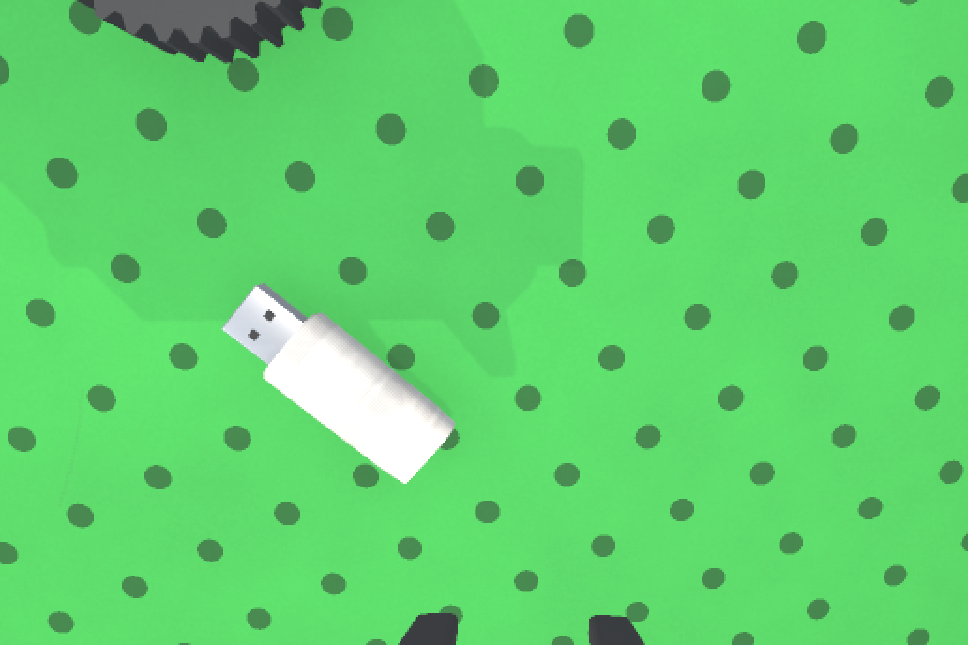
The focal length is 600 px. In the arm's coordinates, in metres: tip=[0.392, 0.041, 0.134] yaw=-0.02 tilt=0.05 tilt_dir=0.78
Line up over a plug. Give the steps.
Plug: pixel (340, 383)
Going straight down, the gripper lands at: (517, 482)
Gap right in the picture ≈ -0.037 m
Gap up in the picture ≈ 0.027 m
Picture right, in the arm's axes = (cos(yaw), sin(yaw)) = (cos(-0.02), sin(-0.02)) = (1.000, -0.020)
Picture up, in the arm's axes = (-sin(yaw), cos(yaw)) = (0.020, 1.000)
Move = gap right * picture right + gap up * picture up = -0.037 * (1.000, -0.020) + 0.027 * (0.020, 1.000) = (-0.036, 0.028) m
Target = tip + move = (0.392, 0.041) + (-0.036, 0.028) = (0.356, 0.069) m
Distance to move = sqrt((-0.036)^2 + 0.028^2) = 0.046 m
Lined up before the move (within 0.02 m)? 0.046 >= 0.02, so no
